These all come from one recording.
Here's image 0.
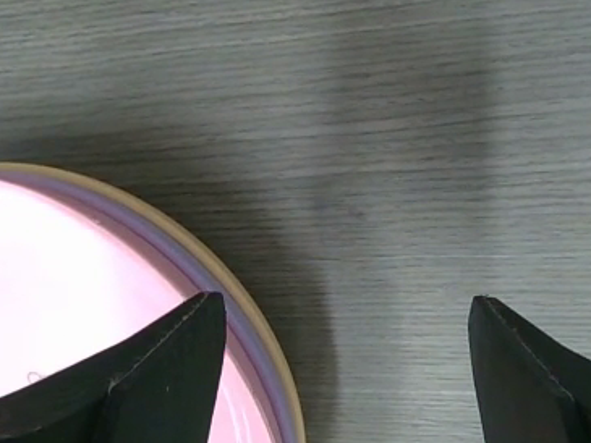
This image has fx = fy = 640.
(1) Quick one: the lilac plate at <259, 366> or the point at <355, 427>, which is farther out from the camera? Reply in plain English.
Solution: I think the point at <355, 427>.
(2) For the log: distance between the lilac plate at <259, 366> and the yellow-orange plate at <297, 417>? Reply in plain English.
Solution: Roughly 1.0 inches in a straight line.
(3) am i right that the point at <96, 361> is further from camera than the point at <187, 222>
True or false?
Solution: false
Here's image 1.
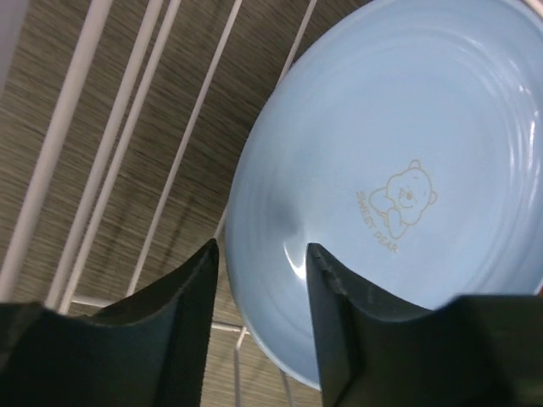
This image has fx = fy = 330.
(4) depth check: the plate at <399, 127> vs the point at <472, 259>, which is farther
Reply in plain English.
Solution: The more distant is the point at <472, 259>.
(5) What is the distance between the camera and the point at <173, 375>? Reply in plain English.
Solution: 3.0 inches or so.
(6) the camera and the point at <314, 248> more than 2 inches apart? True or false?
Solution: true
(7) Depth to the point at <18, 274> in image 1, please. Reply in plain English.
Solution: About 6.0 inches.
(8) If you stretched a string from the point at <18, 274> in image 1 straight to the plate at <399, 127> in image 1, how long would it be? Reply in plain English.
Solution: 7.7 inches or so.
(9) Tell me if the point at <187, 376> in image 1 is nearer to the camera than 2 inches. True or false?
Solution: false
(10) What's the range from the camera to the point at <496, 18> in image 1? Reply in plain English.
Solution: Close to 5.8 inches.
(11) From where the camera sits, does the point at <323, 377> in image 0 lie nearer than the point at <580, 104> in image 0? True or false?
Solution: false
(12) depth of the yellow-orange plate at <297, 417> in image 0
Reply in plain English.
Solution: It's roughly 8.2 inches from the lens.
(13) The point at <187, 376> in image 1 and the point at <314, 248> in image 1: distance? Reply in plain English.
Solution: Estimated: 2.5 inches.
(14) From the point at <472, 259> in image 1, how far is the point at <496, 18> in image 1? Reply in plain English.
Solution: About 5.0 inches apart.
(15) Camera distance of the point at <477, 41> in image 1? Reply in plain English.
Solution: That's 6.0 inches.
